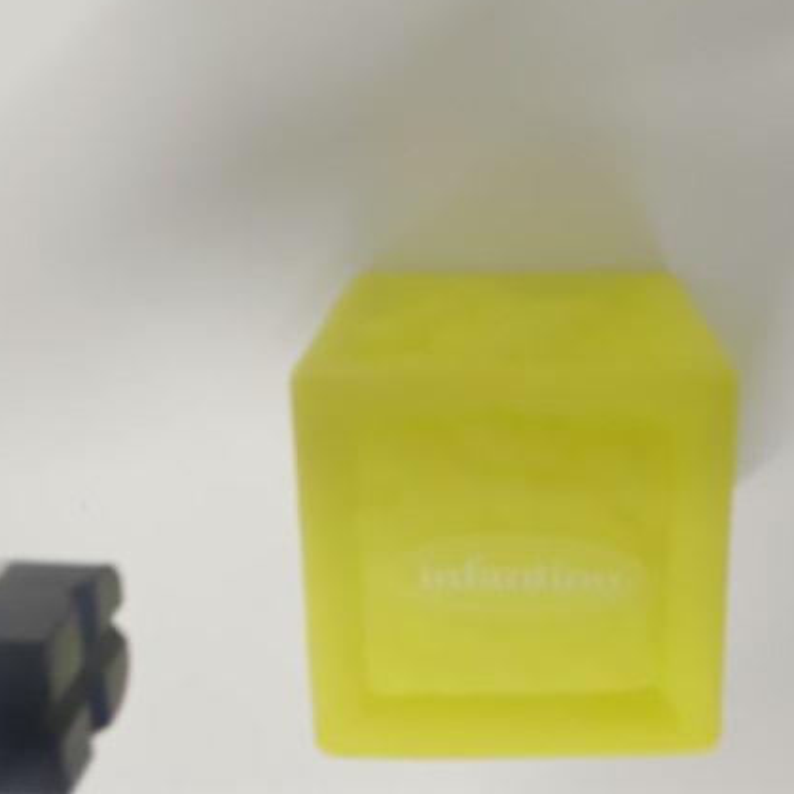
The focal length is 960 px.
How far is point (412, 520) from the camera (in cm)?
12.6
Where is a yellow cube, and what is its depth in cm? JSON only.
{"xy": [518, 438], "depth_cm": 12.2}
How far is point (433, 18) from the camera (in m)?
0.155
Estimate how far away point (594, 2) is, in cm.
15.4
